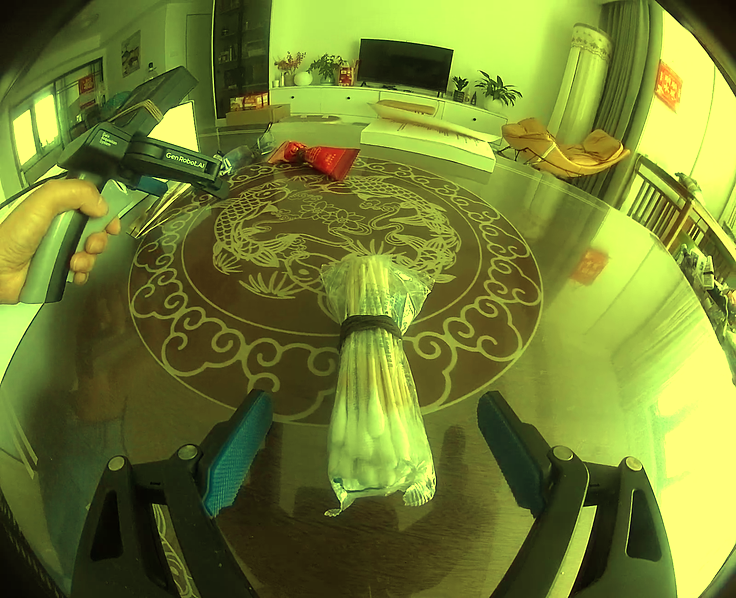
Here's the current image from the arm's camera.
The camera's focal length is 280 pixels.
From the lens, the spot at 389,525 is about 9cm away.
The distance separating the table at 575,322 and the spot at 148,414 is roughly 29cm.
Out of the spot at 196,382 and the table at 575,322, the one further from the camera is the table at 575,322.
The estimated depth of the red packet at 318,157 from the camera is 28cm.
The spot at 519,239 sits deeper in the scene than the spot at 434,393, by 10cm.
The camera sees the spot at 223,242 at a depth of 20cm.
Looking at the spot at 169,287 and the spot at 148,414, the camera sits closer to the spot at 148,414.
